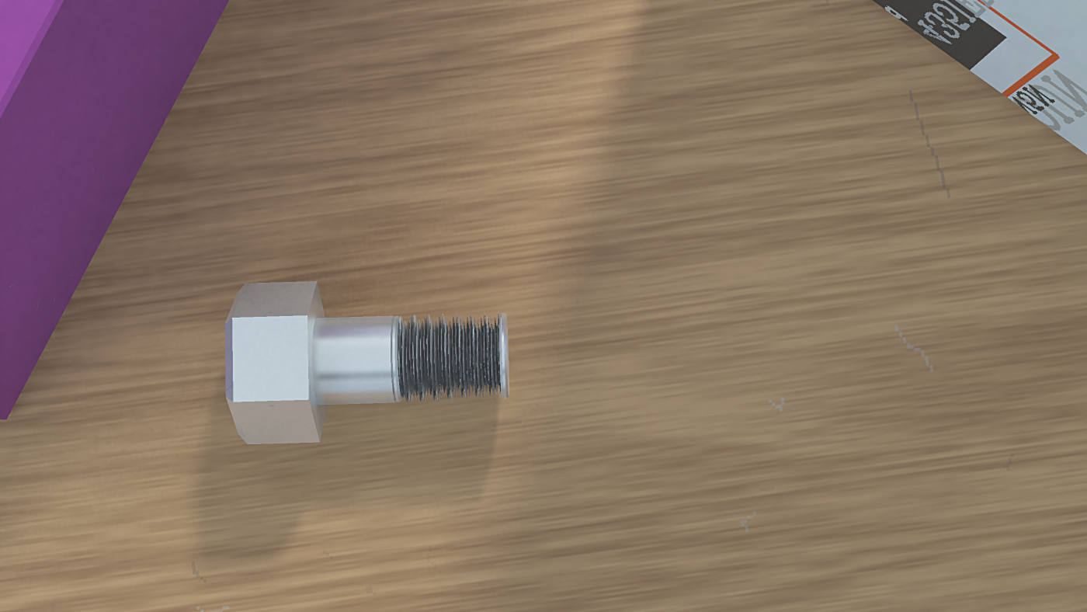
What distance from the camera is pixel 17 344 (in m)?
0.281

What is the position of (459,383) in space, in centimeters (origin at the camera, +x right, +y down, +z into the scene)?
(-1.5, 1.4, 28.2)

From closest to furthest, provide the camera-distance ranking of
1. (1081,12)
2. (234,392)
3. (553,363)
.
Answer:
1. (1081,12)
2. (234,392)
3. (553,363)

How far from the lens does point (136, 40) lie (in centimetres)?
26.6

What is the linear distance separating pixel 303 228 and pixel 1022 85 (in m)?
0.135

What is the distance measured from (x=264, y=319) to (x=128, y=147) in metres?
0.044

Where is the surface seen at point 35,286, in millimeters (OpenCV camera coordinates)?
(-88, -3, 276)

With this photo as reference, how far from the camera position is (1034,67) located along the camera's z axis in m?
0.280

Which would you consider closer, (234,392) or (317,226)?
(234,392)

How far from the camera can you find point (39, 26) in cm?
23.0

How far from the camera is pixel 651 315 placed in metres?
0.298

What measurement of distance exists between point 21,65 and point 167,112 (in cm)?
6.9

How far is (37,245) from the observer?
0.878 feet

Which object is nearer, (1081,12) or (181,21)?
(1081,12)

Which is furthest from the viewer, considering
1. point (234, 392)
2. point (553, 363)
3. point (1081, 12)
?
point (553, 363)

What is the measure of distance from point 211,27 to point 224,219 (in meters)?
0.036

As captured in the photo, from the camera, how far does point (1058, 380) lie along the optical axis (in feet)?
0.973

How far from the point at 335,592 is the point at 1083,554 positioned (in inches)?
5.44

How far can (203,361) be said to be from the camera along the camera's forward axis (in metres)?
0.297

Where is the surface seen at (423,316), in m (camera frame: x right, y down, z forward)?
(-0.022, 0.002, 0.298)

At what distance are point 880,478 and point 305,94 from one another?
129 mm

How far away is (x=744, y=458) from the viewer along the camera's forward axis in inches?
11.62
